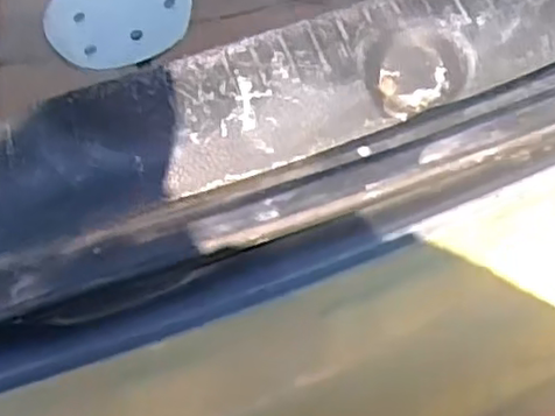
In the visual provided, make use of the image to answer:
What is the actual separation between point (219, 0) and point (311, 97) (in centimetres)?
31.1

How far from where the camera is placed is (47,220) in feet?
0.93

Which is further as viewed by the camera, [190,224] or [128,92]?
[128,92]

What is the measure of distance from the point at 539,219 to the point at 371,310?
8.2 cm

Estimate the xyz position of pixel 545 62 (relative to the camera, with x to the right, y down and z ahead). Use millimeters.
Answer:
(113, -61, 332)

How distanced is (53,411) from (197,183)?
3.95 inches

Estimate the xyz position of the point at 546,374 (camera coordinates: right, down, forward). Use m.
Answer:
(0.111, 0.069, 0.326)

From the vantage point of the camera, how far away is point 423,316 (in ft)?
0.98

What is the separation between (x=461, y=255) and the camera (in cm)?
31.0

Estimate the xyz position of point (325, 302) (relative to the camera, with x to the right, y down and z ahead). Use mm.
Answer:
(18, 36, 298)

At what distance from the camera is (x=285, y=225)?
285mm

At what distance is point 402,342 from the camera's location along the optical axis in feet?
0.98

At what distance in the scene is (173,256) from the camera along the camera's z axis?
282 millimetres

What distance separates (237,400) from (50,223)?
0.10m

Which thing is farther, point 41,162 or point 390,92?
point 390,92

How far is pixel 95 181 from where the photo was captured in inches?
11.39

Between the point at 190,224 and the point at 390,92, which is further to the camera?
the point at 390,92

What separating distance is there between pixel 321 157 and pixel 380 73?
0.151 feet

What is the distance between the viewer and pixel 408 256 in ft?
0.99

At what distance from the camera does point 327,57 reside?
1.033ft

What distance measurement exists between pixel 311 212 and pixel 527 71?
0.12 m
